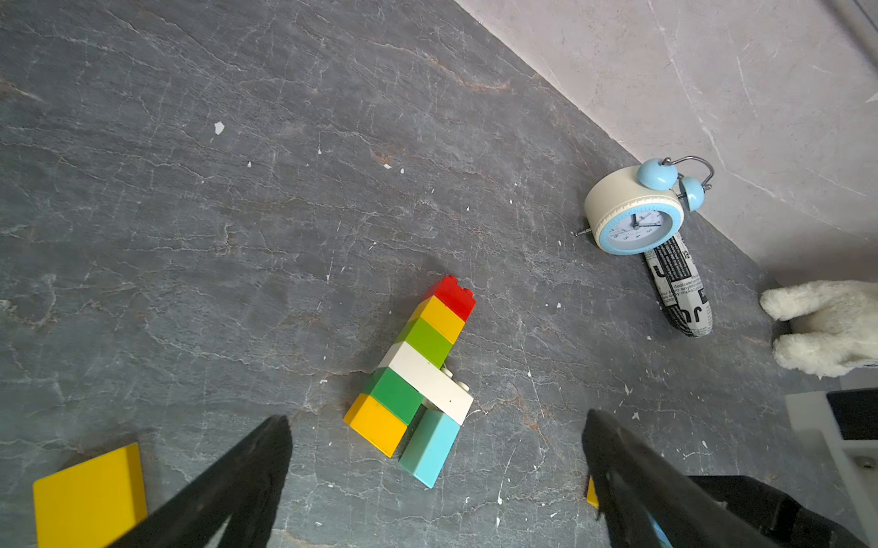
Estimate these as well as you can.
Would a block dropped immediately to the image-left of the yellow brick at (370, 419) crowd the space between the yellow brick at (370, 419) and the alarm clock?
no
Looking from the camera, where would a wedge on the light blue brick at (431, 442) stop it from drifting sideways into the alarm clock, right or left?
right
